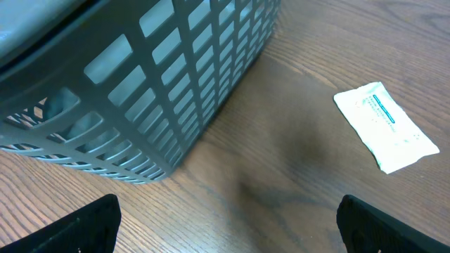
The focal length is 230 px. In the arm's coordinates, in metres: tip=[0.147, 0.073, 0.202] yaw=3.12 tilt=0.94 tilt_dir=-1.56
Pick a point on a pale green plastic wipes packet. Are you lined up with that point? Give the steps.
Pale green plastic wipes packet: pixel (397, 143)
Going straight down, the gripper lands at: (230, 233)
Offset right in the image ≈ 0.232 m
Offset up in the image ≈ 0.114 m
Image right, in the arm's axes = (cos(yaw), sin(yaw)) = (cos(3.12), sin(3.12)) = (-1.000, 0.022)
Image up, in the arm's axes = (-sin(yaw), cos(yaw)) = (-0.022, -1.000)
Move = offset right · image right + offset up · image up = 0.232 · (-1.000, 0.022) + 0.114 · (-0.022, -1.000) = (-0.235, -0.109) m
Goal = tip + move = (0.147, 0.073) + (-0.235, -0.109) = (-0.088, -0.036) m
Length of the move = √((-0.235)² + (-0.109)²) = 0.259 m
Lined up (within 0.02 m)? 0.259 ≥ 0.02, so no
